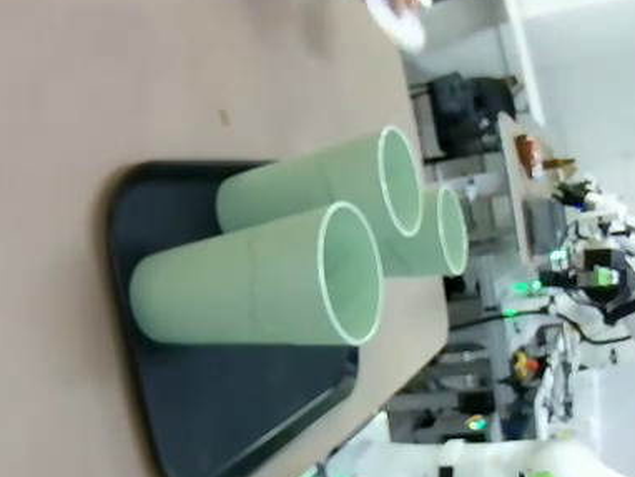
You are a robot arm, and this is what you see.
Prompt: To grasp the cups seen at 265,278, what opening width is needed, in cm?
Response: It's about 7.3 centimeters across.

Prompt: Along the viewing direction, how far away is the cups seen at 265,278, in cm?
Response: Depth: 34.4 centimeters.

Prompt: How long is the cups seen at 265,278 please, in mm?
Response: Probably 171 millimeters.

